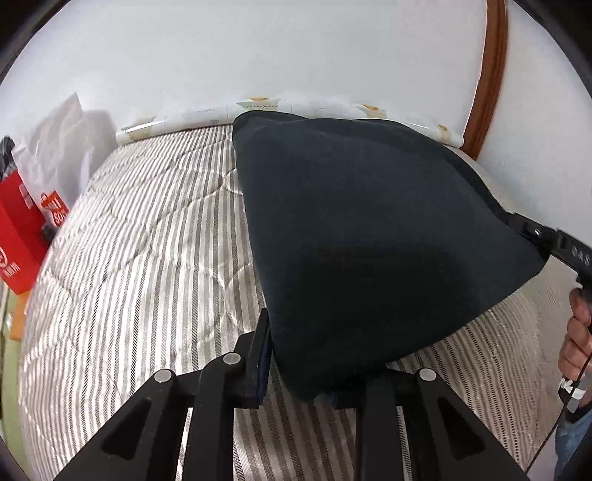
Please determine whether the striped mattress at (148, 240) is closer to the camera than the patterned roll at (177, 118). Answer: Yes.
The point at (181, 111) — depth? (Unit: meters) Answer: About 0.352 m.
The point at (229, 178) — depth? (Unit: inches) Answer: About 10.0 in.
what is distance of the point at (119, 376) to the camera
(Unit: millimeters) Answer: About 107 mm.
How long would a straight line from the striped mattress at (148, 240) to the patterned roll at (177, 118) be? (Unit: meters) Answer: About 0.309 m.
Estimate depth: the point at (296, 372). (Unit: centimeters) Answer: About 8.6 cm.
